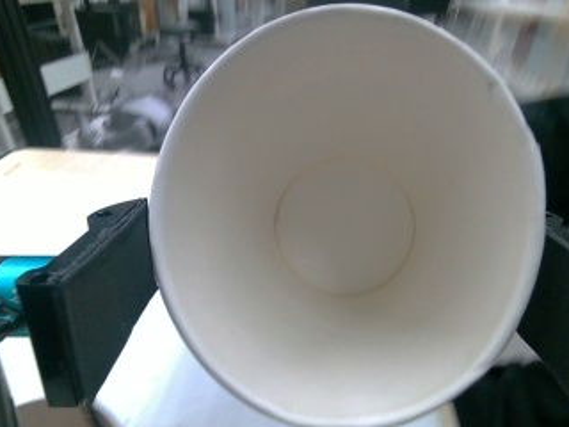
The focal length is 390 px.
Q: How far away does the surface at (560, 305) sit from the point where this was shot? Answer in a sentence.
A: From where the picture was taken, the surface at (560, 305) is about 7.2 cm away.
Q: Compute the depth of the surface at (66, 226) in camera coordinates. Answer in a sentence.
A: The distance from the camera to the surface at (66, 226) is 41.5 cm.
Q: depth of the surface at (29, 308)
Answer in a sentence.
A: The surface at (29, 308) sits 6.0 cm from the camera.
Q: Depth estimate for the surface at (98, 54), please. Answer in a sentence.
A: The surface at (98, 54) appears at a camera distance of 317.8 cm.
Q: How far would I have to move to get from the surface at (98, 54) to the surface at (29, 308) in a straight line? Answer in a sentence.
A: Taking depth into account, the surface at (98, 54) and the surface at (29, 308) are 371.3 cm apart.
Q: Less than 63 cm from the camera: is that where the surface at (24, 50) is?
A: no
